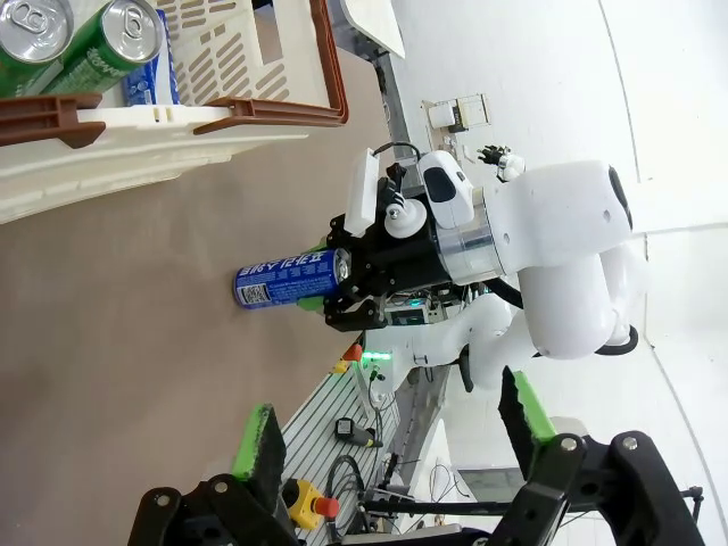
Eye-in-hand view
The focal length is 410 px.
Q: Estimate the camera's range to pixel (114, 331). No need to be exact.
A: 31 cm
Q: What's the z-distance of pixel (518, 184) from the camera? No need to be exact.
A: 34 cm
Q: Pixel (518, 184) to pixel (108, 124), how far? No need to be exact.
A: 32 cm
Q: Between pixel (160, 258) and pixel (114, 331), what's the distance? No need to be exact.
A: 9 cm
Q: Tell me the distance from the viewpoint to pixel (108, 124). No need to be exact.
A: 12 cm
